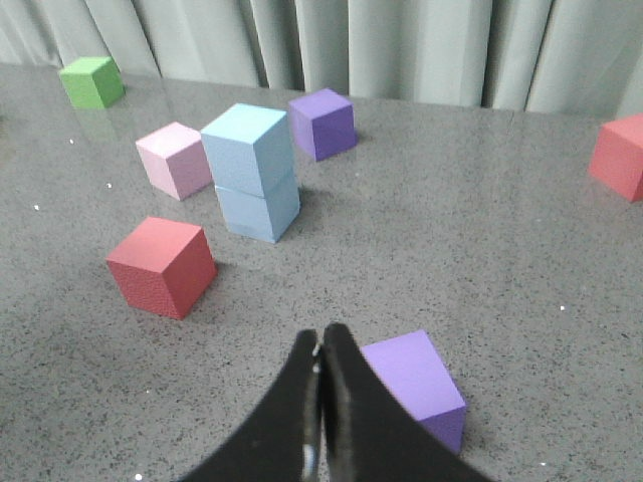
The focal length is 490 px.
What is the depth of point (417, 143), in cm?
63.8
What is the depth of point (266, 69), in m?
0.806
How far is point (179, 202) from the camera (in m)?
0.588
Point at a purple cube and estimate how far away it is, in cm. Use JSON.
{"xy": [417, 382], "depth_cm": 30.7}
